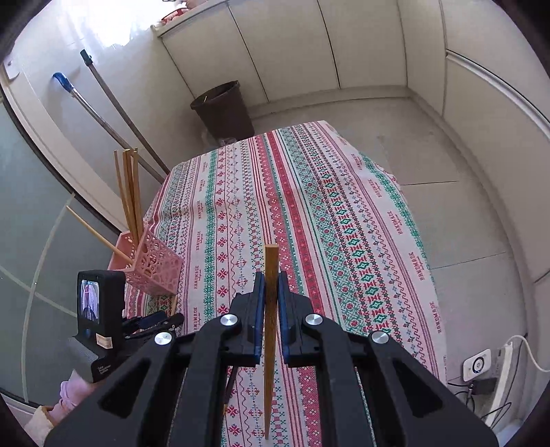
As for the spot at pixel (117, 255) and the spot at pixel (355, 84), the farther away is the spot at pixel (355, 84).
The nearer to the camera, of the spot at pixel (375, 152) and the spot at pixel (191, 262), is the spot at pixel (191, 262).
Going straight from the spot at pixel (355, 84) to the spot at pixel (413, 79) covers thirty-four centimetres.
